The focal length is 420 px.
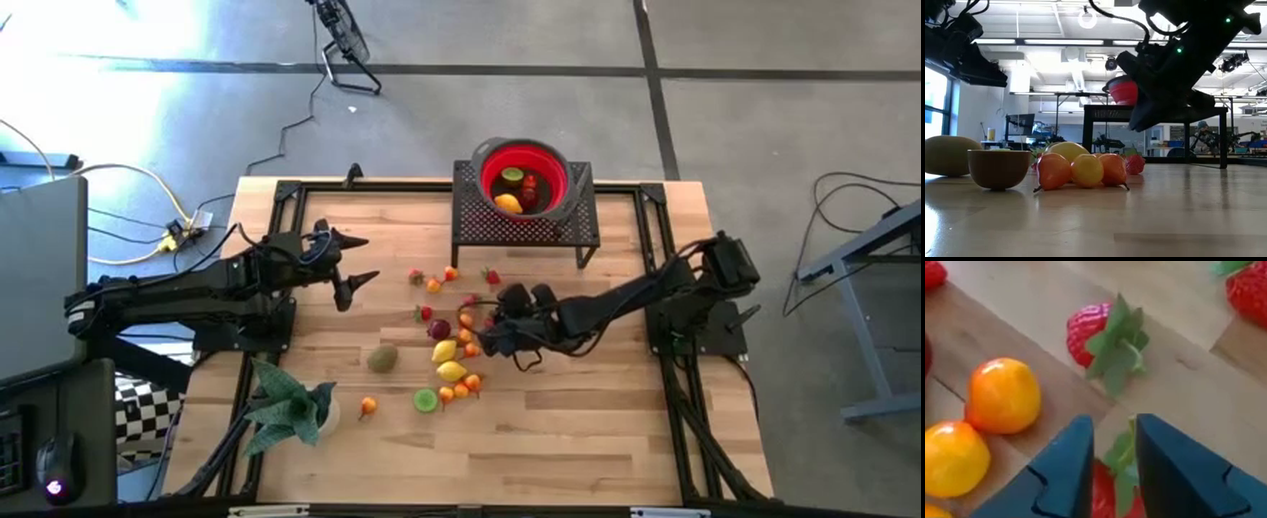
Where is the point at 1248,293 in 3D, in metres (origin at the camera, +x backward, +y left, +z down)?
(-0.177, -0.064, -0.041)

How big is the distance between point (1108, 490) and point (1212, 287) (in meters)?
0.113

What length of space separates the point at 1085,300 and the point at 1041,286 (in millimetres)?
25

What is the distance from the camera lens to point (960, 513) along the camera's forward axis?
178mm

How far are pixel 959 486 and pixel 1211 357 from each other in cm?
12.0

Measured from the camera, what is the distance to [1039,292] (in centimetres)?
21.3

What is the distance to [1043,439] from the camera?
0.185 meters

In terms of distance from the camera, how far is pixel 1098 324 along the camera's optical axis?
171 mm

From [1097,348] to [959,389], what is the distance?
0.246ft

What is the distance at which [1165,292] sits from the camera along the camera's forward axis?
205 millimetres

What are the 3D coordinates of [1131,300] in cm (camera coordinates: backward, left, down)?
(-20.5, -1.7, -4.4)

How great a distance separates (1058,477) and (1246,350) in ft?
0.469

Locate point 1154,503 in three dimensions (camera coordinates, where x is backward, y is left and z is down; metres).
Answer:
(-0.091, -0.012, 0.024)

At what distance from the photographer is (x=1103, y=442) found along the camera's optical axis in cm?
18.2

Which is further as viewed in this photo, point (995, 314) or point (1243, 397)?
point (995, 314)

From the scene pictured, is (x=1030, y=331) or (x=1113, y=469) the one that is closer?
(x=1113, y=469)

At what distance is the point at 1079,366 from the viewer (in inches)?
7.72

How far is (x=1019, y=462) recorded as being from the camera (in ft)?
0.600

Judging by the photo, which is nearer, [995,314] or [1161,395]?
[1161,395]

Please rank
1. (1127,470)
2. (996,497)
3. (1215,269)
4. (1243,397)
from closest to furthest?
1. (996,497)
2. (1127,470)
3. (1243,397)
4. (1215,269)

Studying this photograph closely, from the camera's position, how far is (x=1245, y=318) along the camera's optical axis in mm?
195

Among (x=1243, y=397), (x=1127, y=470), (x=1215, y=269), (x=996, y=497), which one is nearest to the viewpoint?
(x=996, y=497)

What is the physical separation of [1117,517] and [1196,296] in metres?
0.112
